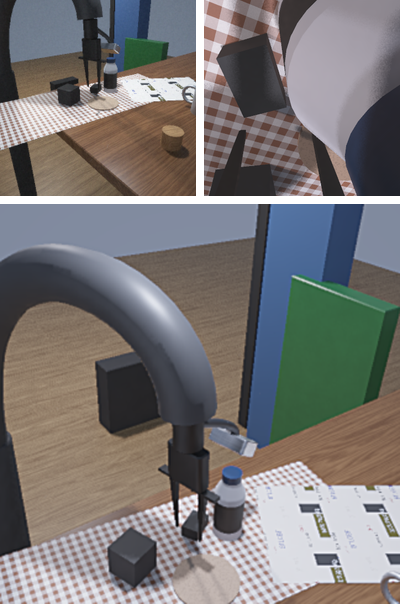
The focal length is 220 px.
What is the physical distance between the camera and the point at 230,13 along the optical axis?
0.118m

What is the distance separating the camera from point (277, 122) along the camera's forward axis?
16.4 centimetres

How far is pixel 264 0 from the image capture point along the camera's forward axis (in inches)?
4.62

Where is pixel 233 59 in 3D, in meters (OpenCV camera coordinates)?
(-0.036, -0.021, 0.112)

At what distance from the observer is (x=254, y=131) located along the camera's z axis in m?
0.166

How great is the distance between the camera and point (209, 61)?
13.1cm

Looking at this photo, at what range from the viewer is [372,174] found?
0.028 metres

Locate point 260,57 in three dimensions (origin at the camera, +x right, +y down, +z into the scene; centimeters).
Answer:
(-2.2, -2.2, 11.3)

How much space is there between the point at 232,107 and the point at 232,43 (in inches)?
1.87

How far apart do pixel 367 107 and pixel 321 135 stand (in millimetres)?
17

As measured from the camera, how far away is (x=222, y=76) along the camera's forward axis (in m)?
0.138

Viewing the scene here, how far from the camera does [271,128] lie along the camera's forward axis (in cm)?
16.7

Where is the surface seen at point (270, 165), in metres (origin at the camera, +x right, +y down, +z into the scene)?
(-0.028, 0.060, 0.190)

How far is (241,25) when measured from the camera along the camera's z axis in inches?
4.82
